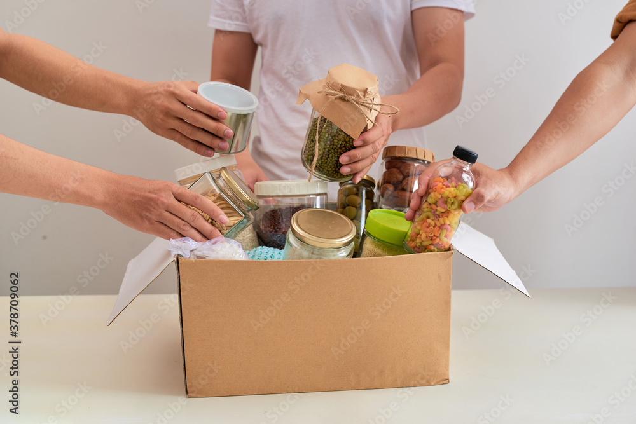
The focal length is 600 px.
Relative to the camera, the brown paper jar cover at (341,107) sits at a depth of 91.0cm.
The camera's distance to the cardboard donation box at (315,320) comes out to 84.1cm.
The estimated depth of the white plastic lid at (289,187) from the camera is 95.8cm.
